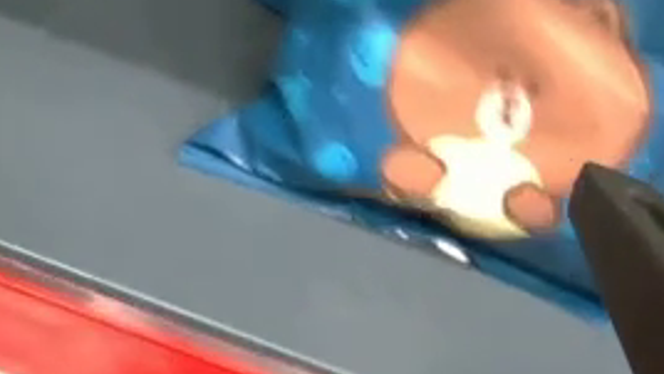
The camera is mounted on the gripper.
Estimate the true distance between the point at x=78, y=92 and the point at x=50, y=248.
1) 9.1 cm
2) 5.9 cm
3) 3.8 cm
1
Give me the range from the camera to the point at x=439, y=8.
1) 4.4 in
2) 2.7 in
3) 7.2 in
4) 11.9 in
4
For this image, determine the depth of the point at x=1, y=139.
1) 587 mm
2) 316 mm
2
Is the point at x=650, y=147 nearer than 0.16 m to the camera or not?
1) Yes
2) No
2
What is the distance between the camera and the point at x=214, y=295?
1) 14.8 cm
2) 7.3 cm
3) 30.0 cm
3
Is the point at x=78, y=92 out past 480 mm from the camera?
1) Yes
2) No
2
